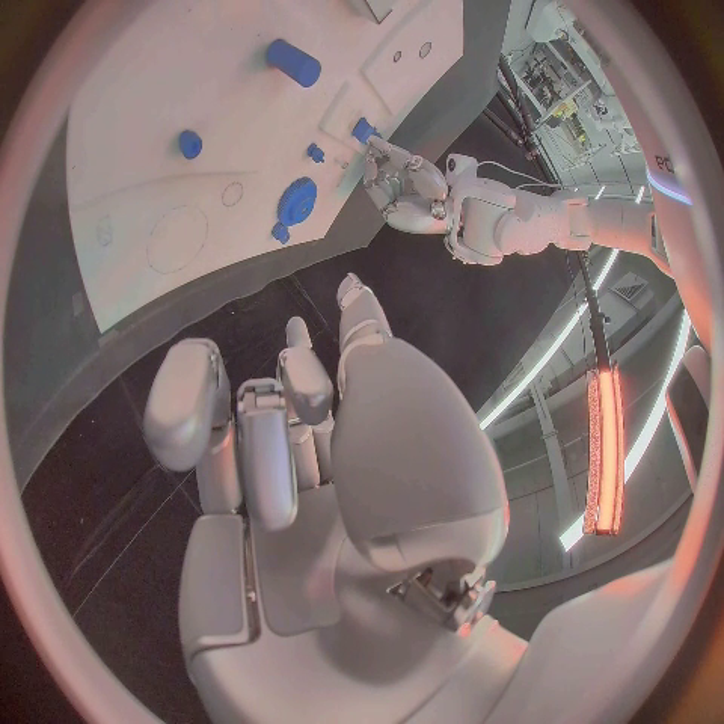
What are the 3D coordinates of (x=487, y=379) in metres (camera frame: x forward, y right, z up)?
(1.085, 0.816, -0.085)

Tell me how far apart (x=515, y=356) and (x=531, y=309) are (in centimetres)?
26.2

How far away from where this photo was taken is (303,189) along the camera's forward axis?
217 millimetres

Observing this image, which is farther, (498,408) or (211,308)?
(498,408)

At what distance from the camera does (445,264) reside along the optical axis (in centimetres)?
92.9

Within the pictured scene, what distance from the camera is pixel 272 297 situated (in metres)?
0.761

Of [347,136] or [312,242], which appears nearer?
[347,136]

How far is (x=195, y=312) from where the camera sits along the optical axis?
0.234 m

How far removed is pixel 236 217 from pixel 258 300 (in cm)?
59.1

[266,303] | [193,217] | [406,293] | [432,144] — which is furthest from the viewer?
[406,293]

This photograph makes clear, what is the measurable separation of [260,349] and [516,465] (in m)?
2.980

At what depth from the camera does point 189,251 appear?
0.502 feet

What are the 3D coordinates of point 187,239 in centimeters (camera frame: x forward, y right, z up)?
(14.2, -16.0, 9.4)

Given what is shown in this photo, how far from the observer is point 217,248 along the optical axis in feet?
0.616

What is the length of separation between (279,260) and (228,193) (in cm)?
19.4

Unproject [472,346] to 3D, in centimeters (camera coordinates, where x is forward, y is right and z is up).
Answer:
(104.0, 67.3, 7.2)

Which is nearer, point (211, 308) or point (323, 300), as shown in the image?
point (211, 308)

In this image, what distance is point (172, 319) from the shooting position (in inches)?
7.81

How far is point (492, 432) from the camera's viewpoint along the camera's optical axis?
2.244 metres

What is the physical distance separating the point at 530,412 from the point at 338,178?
3.129 meters

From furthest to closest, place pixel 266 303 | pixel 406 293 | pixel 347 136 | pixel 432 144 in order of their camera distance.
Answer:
pixel 406 293, pixel 266 303, pixel 432 144, pixel 347 136

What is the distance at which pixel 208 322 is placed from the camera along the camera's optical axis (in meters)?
0.584

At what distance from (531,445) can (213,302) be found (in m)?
3.178
